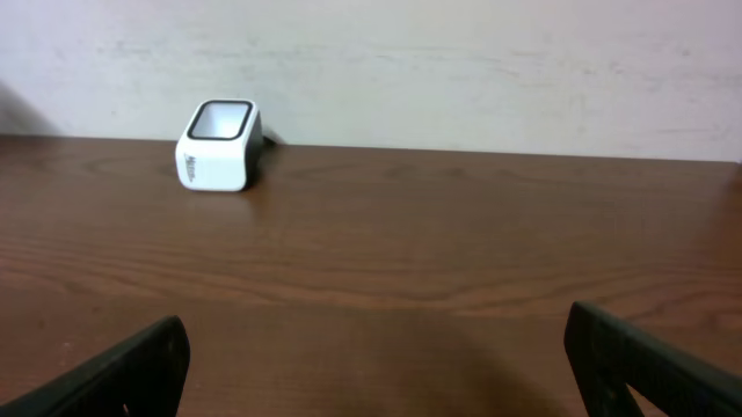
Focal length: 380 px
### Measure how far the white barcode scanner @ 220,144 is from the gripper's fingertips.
42.2 cm.

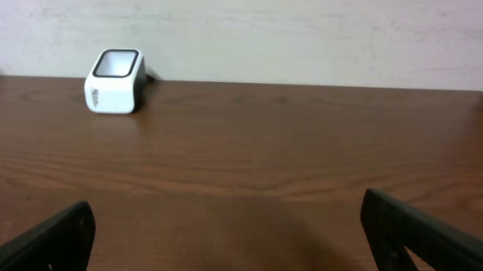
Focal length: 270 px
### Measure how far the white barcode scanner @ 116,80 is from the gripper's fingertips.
42.3 cm.

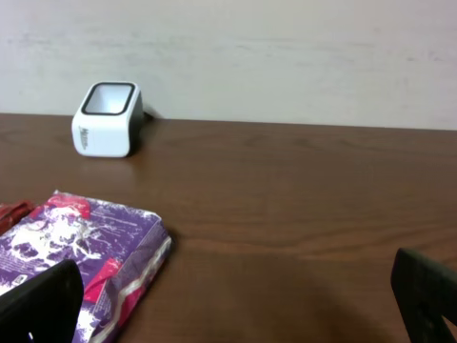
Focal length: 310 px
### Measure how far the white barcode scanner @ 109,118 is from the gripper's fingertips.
42.3 cm.

